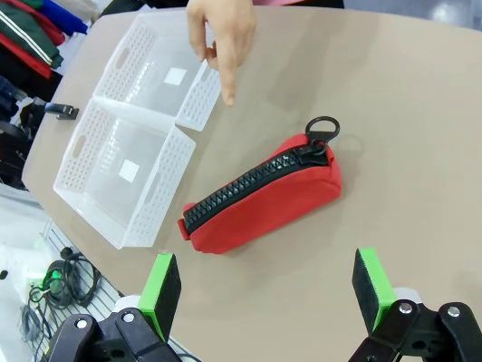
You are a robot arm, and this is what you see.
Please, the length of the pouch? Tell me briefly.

Measured end to end, the pouch is approximately 20.4 centimetres.

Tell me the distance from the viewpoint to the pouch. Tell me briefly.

The pouch is at a depth of 36.1 centimetres.

